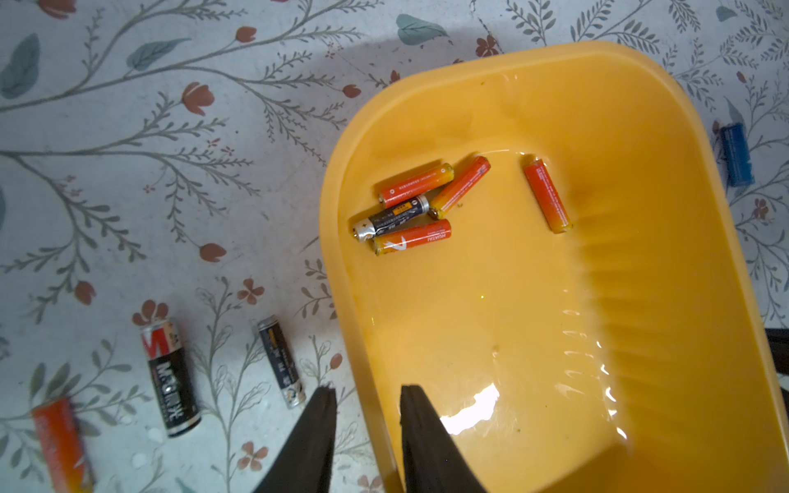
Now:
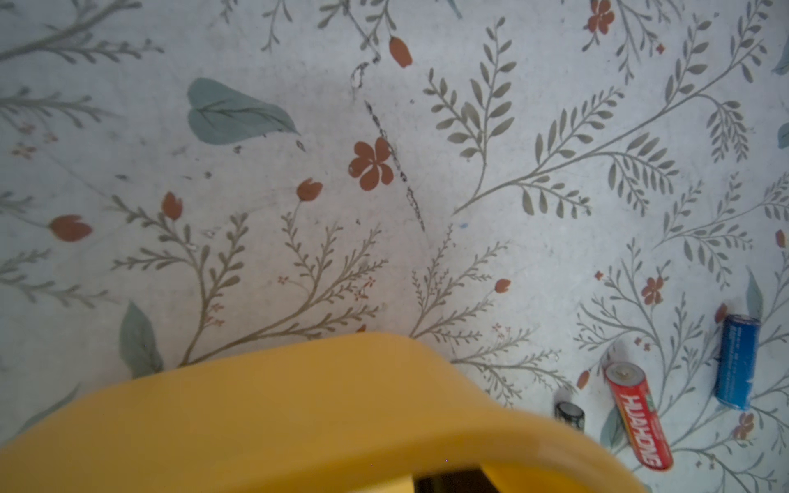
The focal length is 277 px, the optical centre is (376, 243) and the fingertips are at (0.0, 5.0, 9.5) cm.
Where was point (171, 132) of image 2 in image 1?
[391, 41]
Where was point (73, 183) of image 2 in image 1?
[351, 68]
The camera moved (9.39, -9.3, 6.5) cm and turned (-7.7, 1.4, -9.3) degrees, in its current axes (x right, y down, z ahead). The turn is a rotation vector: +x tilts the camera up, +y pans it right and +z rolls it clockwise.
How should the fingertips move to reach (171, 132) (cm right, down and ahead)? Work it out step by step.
Match in image 1: (391, 41)
Lens distortion: small
Corrected for the turn = (391, 41) rotated by (7.7, -1.4, 9.3) degrees = (425, -16)
Shift in x = 425 - 171 = 254 px
Pixels from centre = 425 - 376 = 49 px
Depth = (focal length · move right - pixels from centre · move ahead) / shift = (277 · 9.39 - 49 · 6.5) / 254 = (2601.03 - 318.5) / 254 = 2282.53 / 254 = 9.0 cm
Right of the camera ≈ -6.6 cm
Down from the camera ≈ -3.4 cm
Offset = (right, down, depth) - fingertips = (-6.6, -3.4, 9.0) - (0.0, 5.0, 9.5) = (-6.6, -8.4, -0.5) cm
If I closed now, would that point be between the fingertips? no
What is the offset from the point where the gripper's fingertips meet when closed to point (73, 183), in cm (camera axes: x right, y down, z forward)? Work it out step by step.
Match in image 1: (351, 68)
Lens distortion: small
Corrected for the turn = (351, 68) rotated by (7.7, -1.4, 9.3) degrees = (376, 8)
Shift in x = 376 - 73 = 303 px
Pixels from centre = 376 - 376 = 0 px
Depth = (focal length · move right - pixels from centre · move ahead) / shift = (277 · 9.39 - 0 · 6.5) / 303 = (2601.03 - 0) / 303 = 2601.03 / 303 = 8.6 cm
Right of the camera = (x - centre x) · depth / focal length = (73 - 376) · 8.6 / 277 = -9.4 cm
Down from the camera = (y - centre y) · depth / focal length = (183 - 243) · 8.6 / 277 = -1.9 cm
Offset = (right, down, depth) - fingertips = (-9.4, -1.9, 8.6) - (0.0, 5.0, 9.5) = (-9.4, -6.9, -0.9) cm
If I closed now, would that point be between the fingertips? no
